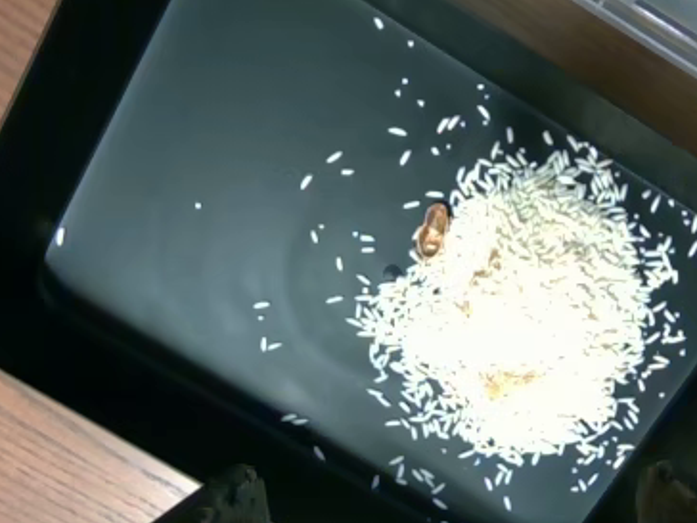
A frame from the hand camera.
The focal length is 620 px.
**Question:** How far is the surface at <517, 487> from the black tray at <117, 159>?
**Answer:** 20.9 centimetres.

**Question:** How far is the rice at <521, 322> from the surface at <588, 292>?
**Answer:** 2.9 centimetres.

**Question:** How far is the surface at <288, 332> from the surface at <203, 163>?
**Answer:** 7.4 centimetres.

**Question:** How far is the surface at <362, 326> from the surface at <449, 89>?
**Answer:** 9.8 centimetres.

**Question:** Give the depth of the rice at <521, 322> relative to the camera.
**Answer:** 23.8 centimetres.

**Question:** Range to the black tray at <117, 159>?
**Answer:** 26.0 centimetres.

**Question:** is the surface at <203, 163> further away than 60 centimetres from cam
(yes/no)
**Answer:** No.

